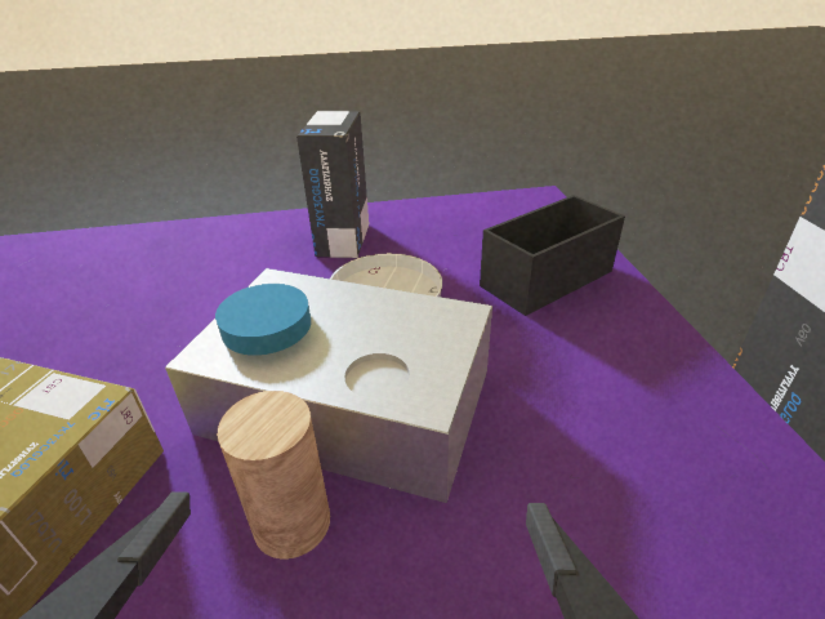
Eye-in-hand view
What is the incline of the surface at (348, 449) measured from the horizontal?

About 90 degrees.

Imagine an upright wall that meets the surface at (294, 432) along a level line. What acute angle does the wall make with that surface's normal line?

About 1 degree.

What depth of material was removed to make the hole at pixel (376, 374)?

About 0.3 cm.

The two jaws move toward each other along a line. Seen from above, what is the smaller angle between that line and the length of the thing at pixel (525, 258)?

About 36 degrees.

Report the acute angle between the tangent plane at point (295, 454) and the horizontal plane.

About 89 degrees.

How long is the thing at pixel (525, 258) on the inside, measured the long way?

About 8.2 cm.

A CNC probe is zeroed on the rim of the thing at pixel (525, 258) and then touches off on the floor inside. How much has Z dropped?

About 4.1 cm.

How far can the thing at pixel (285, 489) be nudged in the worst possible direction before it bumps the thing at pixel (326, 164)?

About 20.0 cm.

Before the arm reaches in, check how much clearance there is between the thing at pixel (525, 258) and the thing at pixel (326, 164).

About 9.6 cm.

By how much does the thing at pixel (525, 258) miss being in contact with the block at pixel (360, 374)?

About 5.8 cm.

